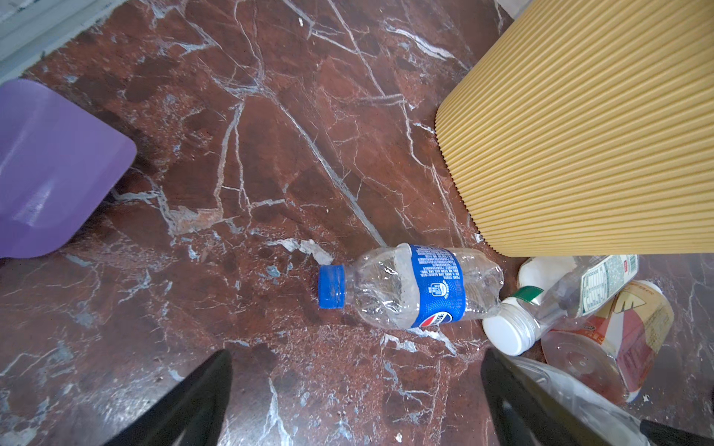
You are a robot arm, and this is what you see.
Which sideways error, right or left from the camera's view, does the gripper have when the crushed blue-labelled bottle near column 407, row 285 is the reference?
left

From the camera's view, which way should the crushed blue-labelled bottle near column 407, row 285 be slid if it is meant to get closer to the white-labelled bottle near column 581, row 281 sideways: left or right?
right

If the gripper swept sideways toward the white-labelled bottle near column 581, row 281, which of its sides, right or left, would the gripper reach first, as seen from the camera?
left

